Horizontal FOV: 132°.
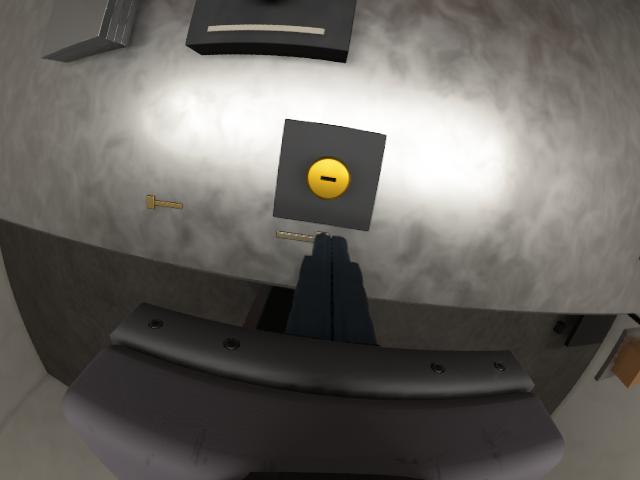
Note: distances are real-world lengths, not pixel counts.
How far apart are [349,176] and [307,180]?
0.048m

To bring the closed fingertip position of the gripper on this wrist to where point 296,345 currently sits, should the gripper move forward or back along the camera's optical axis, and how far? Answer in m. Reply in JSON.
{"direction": "back", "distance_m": 0.135}

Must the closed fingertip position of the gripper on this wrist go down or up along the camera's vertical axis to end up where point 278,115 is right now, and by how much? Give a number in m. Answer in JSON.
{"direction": "up", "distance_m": 0.167}

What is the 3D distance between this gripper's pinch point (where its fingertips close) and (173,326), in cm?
14.8

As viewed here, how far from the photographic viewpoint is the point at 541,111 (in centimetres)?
30.0

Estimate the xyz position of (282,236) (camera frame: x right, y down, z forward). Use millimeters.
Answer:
(-51, -5, 378)

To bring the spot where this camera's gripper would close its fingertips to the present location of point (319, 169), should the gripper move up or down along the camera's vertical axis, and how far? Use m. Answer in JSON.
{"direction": "up", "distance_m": 0.087}

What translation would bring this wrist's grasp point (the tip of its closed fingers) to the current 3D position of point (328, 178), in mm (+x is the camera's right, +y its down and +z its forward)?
(3, -77, 101)

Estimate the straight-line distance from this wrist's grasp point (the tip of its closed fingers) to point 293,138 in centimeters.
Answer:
18.4

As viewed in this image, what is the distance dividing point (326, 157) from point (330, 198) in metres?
0.048

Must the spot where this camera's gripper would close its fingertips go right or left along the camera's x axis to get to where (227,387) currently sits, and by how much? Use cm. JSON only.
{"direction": "left", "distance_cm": 2.7}

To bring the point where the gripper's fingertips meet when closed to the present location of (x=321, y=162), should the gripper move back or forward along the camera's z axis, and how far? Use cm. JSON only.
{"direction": "forward", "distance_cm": 9.7}

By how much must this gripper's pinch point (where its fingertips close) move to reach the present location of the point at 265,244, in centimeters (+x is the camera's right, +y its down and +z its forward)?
(-8.4, -0.1, 17.9)

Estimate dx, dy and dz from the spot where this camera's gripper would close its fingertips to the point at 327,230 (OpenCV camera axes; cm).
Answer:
(0.4, -2.0, 16.9)

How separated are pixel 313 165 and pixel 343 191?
1.79 inches

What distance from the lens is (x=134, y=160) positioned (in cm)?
35.0

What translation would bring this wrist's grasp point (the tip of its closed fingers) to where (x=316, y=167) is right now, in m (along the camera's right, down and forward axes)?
(-0.011, -0.089, 0.099)

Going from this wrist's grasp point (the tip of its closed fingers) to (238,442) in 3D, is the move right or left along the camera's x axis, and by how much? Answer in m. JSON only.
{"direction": "left", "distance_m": 0.022}

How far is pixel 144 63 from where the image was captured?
299mm

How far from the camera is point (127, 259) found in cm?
136.4
